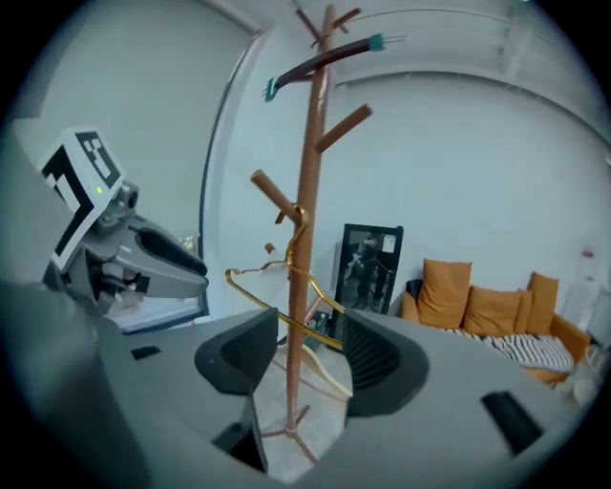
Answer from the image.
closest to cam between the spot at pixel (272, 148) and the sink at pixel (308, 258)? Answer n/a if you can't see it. n/a
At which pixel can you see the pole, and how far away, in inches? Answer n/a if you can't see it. (307, 192), 8 in
